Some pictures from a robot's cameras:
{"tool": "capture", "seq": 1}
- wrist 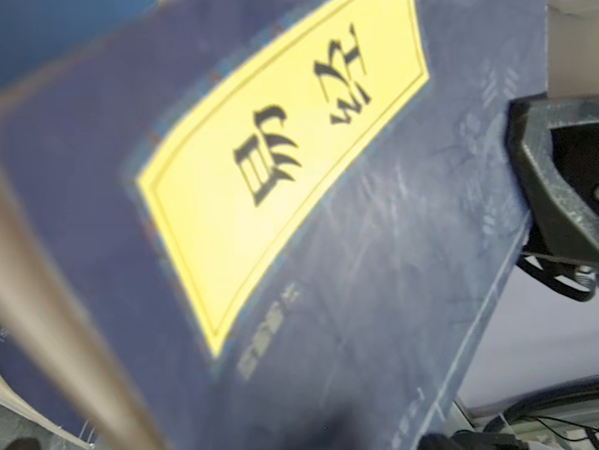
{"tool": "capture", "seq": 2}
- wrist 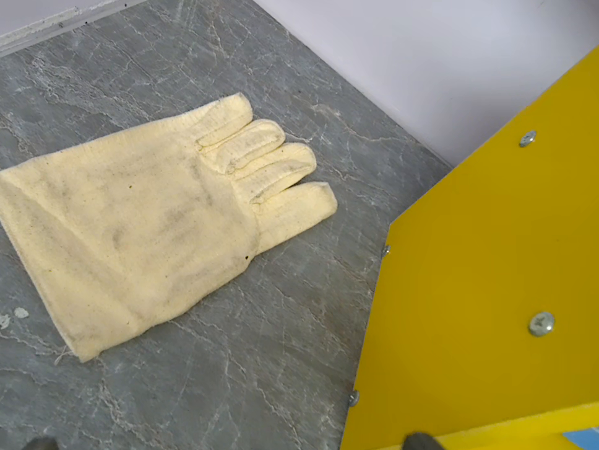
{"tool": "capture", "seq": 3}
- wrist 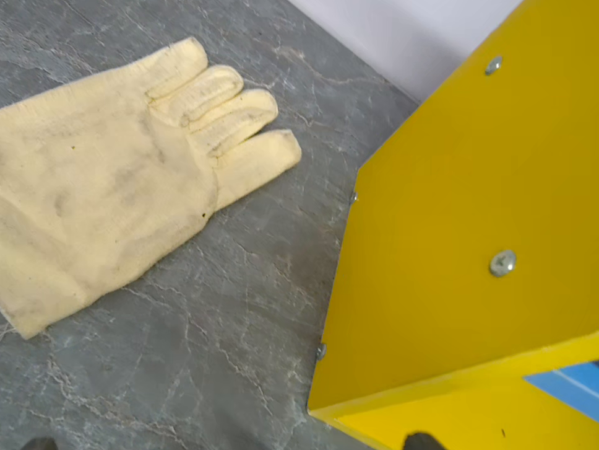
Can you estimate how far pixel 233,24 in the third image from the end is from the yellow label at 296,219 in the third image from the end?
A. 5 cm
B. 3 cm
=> B. 3 cm
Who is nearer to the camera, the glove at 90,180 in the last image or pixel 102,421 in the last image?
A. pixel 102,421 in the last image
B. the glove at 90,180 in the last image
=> A. pixel 102,421 in the last image
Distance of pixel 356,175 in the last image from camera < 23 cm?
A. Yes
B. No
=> B. No
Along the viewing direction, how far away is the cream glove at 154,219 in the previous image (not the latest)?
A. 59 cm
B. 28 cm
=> B. 28 cm
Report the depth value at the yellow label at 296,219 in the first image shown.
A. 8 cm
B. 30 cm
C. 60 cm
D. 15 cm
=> A. 8 cm
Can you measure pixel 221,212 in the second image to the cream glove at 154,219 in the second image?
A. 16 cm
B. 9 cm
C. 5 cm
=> C. 5 cm
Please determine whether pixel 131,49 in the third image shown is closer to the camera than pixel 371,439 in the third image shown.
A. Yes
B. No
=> B. No
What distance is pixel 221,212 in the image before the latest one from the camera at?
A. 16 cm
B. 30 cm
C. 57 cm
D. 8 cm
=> B. 30 cm
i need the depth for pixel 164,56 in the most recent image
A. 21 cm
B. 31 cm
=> B. 31 cm
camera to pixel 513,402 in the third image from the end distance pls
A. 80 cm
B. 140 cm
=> A. 80 cm
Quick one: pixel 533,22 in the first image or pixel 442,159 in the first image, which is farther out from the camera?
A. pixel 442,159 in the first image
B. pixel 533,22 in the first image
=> B. pixel 533,22 in the first image
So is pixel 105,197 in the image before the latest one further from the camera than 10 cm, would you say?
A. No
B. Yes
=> B. Yes
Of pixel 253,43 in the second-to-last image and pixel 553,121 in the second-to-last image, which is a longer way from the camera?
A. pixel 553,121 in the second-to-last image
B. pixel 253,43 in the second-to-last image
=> B. pixel 253,43 in the second-to-last image
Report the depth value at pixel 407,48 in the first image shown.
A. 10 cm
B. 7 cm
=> A. 10 cm
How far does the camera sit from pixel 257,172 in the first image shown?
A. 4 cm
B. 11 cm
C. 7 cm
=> C. 7 cm
